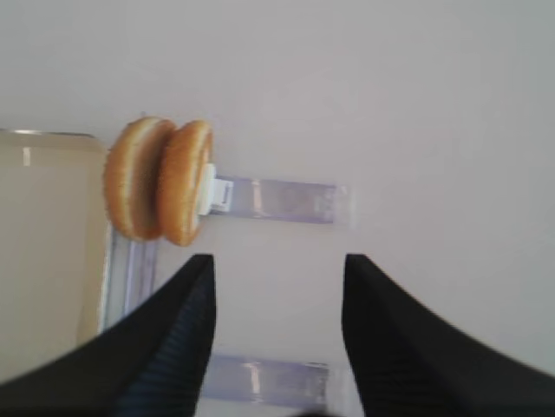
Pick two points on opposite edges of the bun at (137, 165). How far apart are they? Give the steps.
Real size ≈ 8.2 cm
Edge pixels: (127, 237), (144, 117)
Size in the image = √((144 - 127)² + (237 - 117)²) = 121 px
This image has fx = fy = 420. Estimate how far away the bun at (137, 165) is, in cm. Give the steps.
Distance from the camera = focal length · real size / size in the image = 420 · 8.2 / 121 = 28.5 cm
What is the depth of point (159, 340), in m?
0.074
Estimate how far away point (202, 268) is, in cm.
10.5
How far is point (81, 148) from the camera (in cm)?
36.8
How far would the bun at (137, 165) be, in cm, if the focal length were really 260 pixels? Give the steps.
Distance from the camera = focal length · real size / size in the image = 260 · 8.2 / 121 = 17.6 cm
